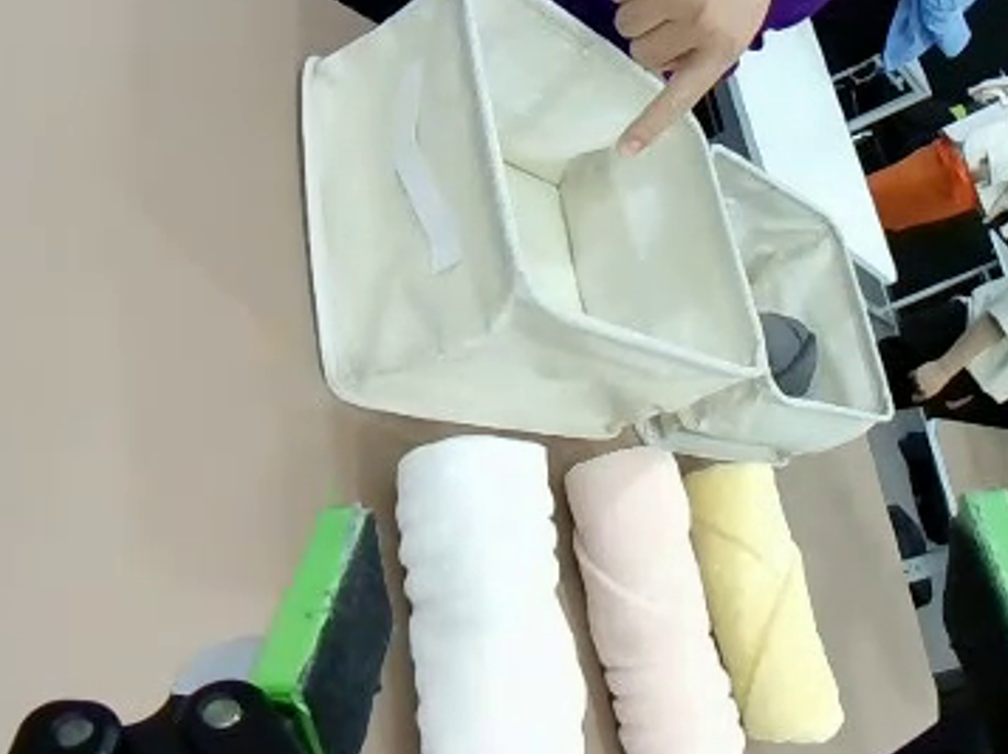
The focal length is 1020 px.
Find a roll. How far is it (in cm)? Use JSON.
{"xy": [645, 594], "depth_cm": 59.5}
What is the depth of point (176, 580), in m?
0.38
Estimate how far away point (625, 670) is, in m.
0.59
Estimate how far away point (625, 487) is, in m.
0.62
